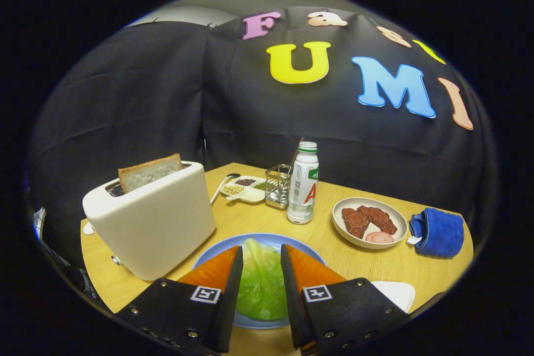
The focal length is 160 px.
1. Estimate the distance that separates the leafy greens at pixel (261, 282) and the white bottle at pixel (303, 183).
Just about 226 millimetres.
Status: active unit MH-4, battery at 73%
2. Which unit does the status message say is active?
MH-4
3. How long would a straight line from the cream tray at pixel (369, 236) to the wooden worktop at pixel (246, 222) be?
Somewhere around 288 millimetres.
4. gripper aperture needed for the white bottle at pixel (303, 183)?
Something like 58 millimetres.
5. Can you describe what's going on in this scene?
A gripper reaches over a light wooden table set with food items, including a white toaster, a bottle, a bowl of brownish-red pieces and a plate with something green and leafy. A folded blue cloth-like item sits on the right. Behind the table hangs a black cloth decorated with colourful letters.
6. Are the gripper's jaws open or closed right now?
The gripper is open, with a gap between its two jaws.
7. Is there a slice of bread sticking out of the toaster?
Yes, there is.
